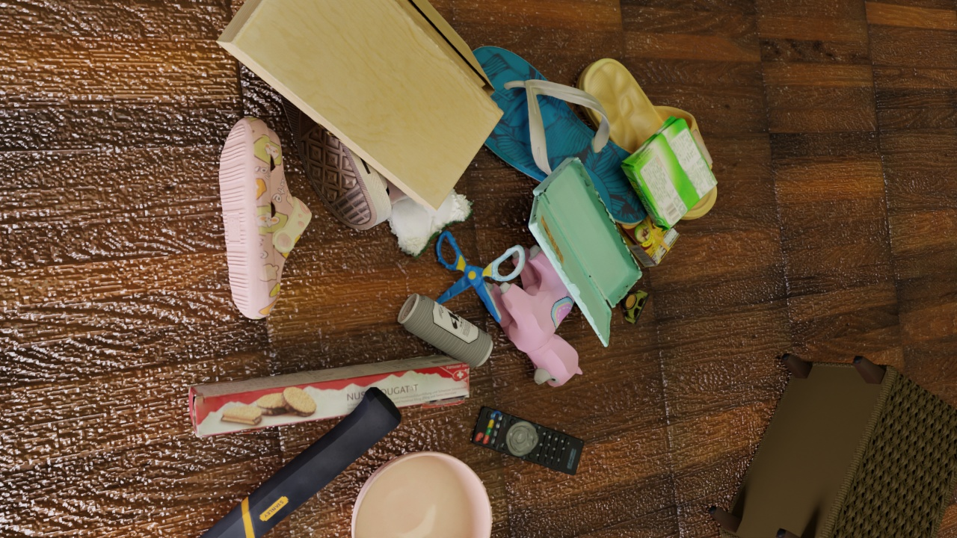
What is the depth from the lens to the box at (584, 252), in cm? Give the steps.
Edges: (568, 158), (607, 345)
Physical span across the line of sight ~ 22.1 cm
Span in the image = sqrt((607 - 568)**2 + (345 - 158)**2) = 191 px
Focal length ~ 690 px
Depth = focal length * physical span / span in the image = 690 * 22.1 / 191 = 79.8 cm
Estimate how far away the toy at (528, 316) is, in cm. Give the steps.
Edges: (520, 273), (582, 373)
Physical span across the line of sight ~ 14.0 cm
Span in the image = sqrt((582 - 520)**2 + (373 - 273)**2) = 118 px
Depth = focal length * physical span / span in the image = 690 * 14.0 / 118 = 81.9 cm
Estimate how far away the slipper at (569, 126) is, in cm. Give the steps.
Edges: (473, 51), (645, 216)
Physical span across the line of sight ~ 28.5 cm
Span in the image = sqrt((645 - 473)**2 + (216 - 51)**2) = 238 px
Depth = focal length * physical span / span in the image = 690 * 28.5 / 238 = 82.6 cm
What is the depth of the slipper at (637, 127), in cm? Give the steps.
Edges: (588, 65), (715, 203)
Physical span across the line of sight ~ 24.2 cm
Span in the image = sqrt((715 - 588)**2 + (203 - 65)**2) = 188 px
Depth = focal length * physical span / span in the image = 690 * 24.2 / 188 = 88.8 cm
